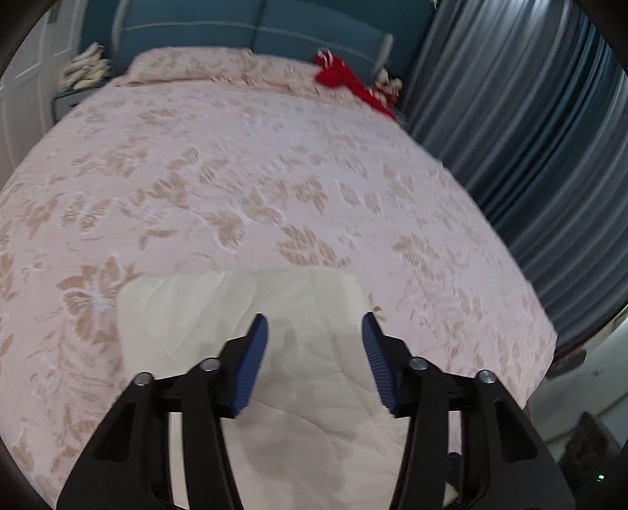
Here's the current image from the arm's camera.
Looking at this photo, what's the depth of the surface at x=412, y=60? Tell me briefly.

152.7 centimetres or so.

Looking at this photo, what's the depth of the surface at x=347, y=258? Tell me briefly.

43.0 centimetres or so.

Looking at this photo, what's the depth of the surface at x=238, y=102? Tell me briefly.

77.7 centimetres or so.

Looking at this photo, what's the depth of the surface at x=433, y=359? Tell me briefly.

34.6 centimetres or so.

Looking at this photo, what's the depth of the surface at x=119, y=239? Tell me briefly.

29.8 centimetres or so.

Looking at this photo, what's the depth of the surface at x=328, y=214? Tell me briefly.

49.1 centimetres or so.

